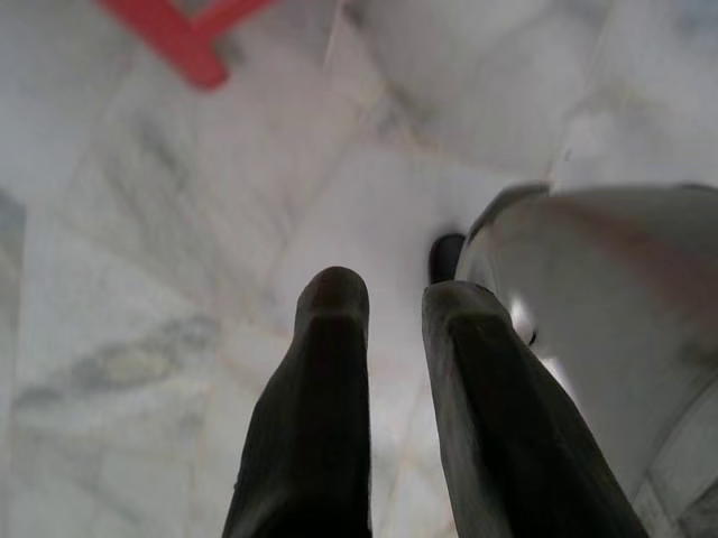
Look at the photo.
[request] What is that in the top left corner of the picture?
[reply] It is part of a red object with bar-like pieces, seen out of focus.
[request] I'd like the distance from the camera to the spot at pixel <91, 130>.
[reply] 647 mm
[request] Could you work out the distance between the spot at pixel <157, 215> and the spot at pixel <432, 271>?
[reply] 405 mm
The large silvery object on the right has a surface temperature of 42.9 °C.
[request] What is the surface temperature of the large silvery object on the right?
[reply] Its surface temperature is 42.9 °C.
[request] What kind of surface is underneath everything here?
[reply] A pale, veined marble floor
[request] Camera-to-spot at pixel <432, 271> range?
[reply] 613 mm
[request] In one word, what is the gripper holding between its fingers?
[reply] Nothing
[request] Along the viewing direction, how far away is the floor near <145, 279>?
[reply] 678 mm
